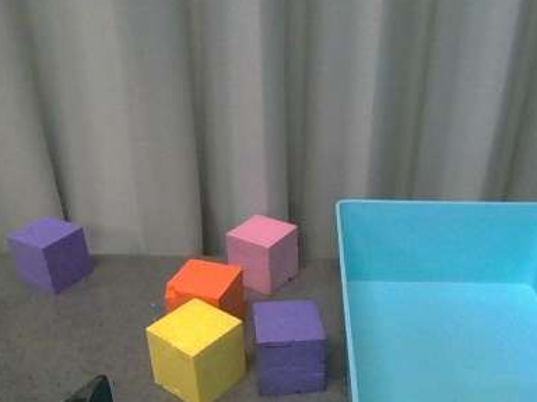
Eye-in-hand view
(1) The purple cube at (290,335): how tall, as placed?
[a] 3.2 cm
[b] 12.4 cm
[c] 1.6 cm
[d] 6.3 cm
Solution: [d] 6.3 cm
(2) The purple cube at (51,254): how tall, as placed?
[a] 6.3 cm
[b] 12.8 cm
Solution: [a] 6.3 cm
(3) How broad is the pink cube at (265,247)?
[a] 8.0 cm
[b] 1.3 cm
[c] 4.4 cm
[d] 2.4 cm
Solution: [a] 8.0 cm
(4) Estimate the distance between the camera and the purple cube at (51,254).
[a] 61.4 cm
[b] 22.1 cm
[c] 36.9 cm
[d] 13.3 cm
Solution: [a] 61.4 cm
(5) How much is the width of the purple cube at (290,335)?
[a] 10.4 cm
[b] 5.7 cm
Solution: [b] 5.7 cm
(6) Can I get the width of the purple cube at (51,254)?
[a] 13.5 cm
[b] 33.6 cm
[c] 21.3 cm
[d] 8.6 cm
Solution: [d] 8.6 cm
